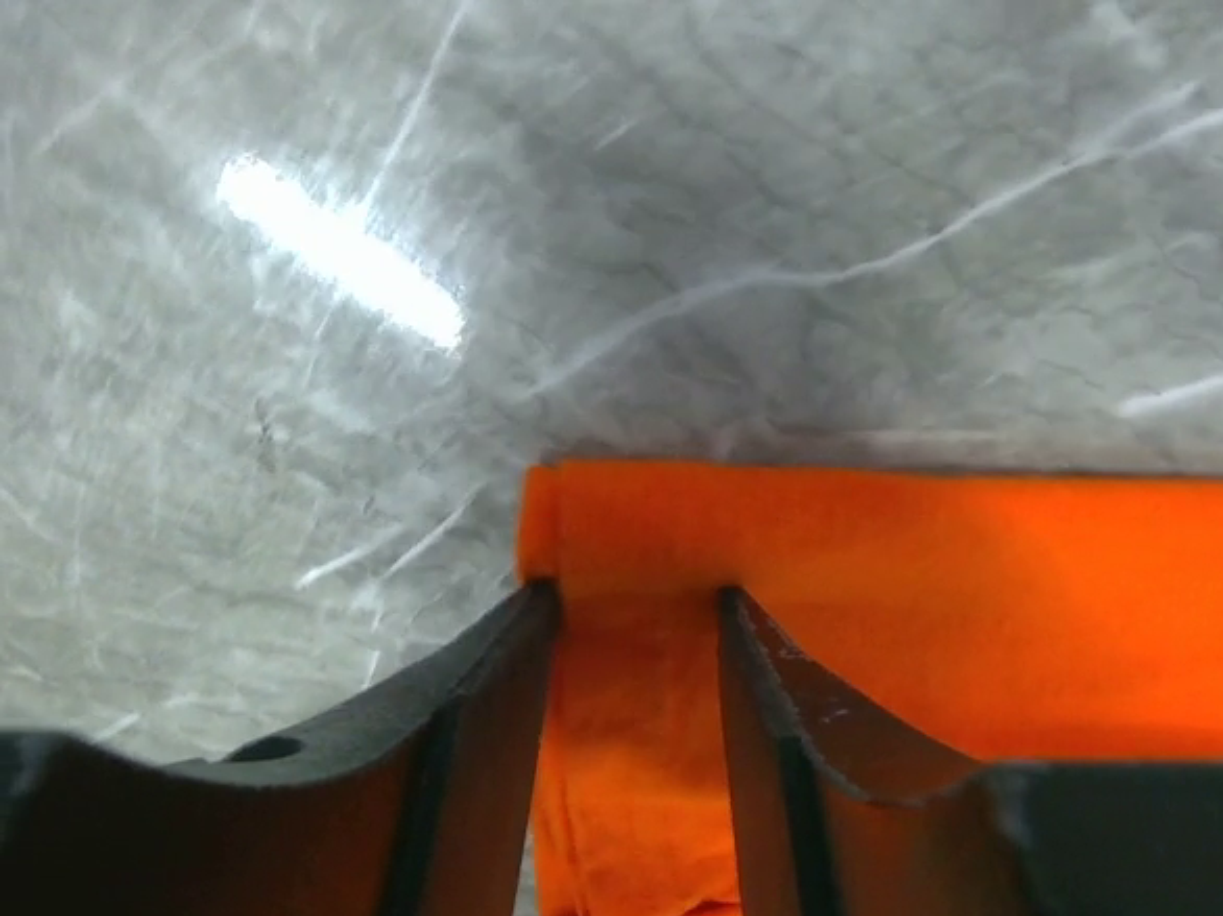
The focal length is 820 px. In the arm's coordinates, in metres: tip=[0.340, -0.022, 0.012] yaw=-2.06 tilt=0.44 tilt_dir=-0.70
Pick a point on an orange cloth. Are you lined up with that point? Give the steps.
Orange cloth: at (1032, 616)
Going straight down, the gripper lands at: (632, 603)
Gap right in the image ≈ 0.074 m
Gap up in the image ≈ -0.003 m
Image right, in the arm's axes = (cos(yaw), sin(yaw)) = (cos(-2.06), sin(-2.06)) = (-0.470, -0.883)
Image up, in the arm's axes = (-sin(yaw), cos(yaw)) = (0.883, -0.470)
Move = gap right × image right + gap up × image up = 0.074 × (-0.470, -0.883) + (-0.003) × (0.883, -0.470) = (-0.037, -0.064) m
Goal = tip + move = (0.340, -0.022) + (-0.037, -0.064) = (0.303, -0.086) m
Length of the move = √((-0.037)² + (-0.064)²) = 0.074 m
Lined up (within 0.02 m)? 0.074 ≥ 0.02, so no
